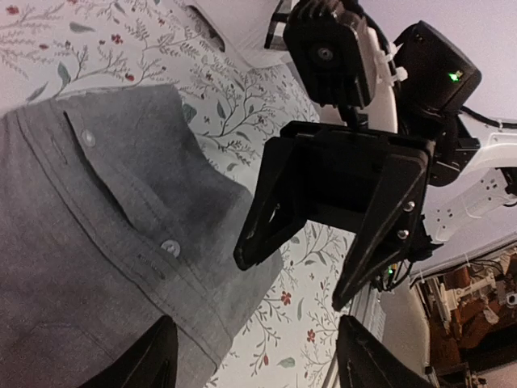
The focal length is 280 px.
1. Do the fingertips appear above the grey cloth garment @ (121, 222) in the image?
no
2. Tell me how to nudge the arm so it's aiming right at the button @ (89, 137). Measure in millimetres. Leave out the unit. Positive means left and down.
+107, -52
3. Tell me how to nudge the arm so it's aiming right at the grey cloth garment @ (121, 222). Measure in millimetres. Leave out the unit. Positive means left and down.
+80, -6
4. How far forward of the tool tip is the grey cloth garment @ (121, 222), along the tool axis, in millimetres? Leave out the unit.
64
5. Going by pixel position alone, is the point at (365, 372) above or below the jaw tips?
below
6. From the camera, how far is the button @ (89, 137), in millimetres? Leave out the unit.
152
